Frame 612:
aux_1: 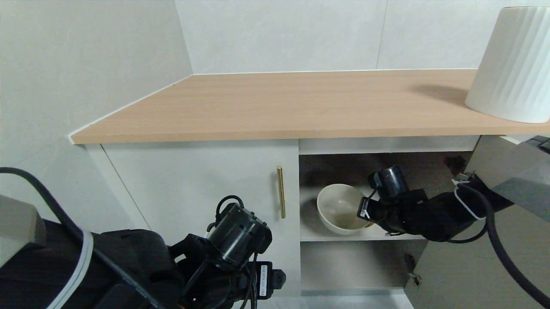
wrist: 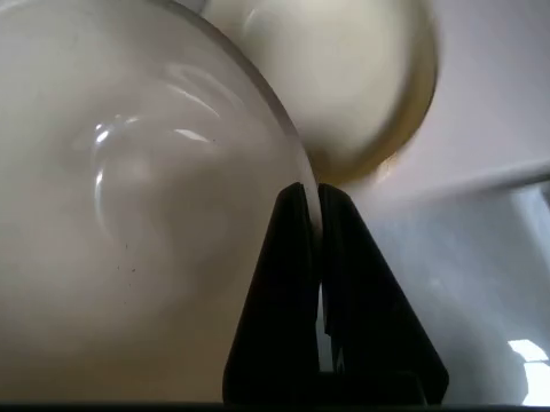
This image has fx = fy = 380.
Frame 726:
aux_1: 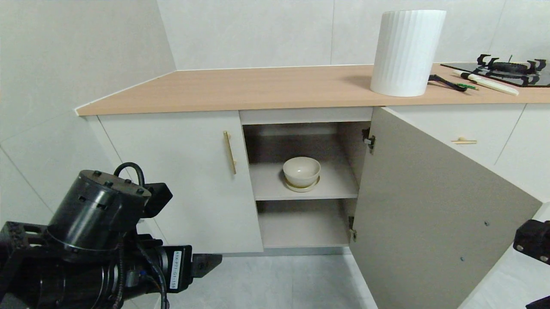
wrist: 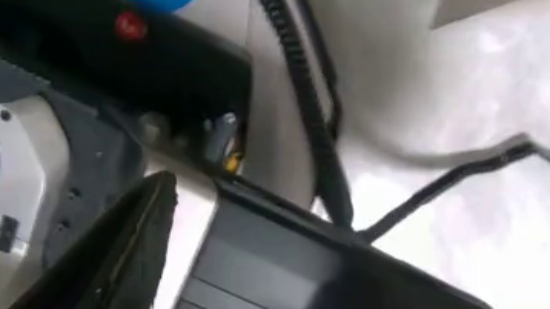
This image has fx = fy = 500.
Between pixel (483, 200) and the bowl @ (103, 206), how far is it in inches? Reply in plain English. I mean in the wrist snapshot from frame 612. The distance from the bowl @ (103, 206) to pixel (483, 200) is 21.0 inches.
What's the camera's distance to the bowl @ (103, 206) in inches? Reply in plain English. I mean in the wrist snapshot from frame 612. The bowl @ (103, 206) lies at roughly 7.6 inches from the camera.
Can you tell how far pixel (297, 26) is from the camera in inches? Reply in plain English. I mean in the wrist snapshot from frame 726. The camera's distance to pixel (297, 26) comes out to 20.0 inches.
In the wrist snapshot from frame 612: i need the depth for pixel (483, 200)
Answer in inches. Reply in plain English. Pixel (483, 200) lies at roughly 21.7 inches from the camera.
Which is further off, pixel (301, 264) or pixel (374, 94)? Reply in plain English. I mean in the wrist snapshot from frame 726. Comparing how far pixel (301, 264) and pixel (374, 94) are from the camera, the farther is pixel (374, 94).
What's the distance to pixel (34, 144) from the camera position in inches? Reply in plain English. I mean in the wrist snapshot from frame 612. In camera coordinates, pixel (34, 144) has a depth of 7.0 inches.
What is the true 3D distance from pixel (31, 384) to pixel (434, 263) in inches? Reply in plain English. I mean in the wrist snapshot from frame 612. A straight line from pixel (31, 384) to pixel (434, 263) would be 21.0 inches long.
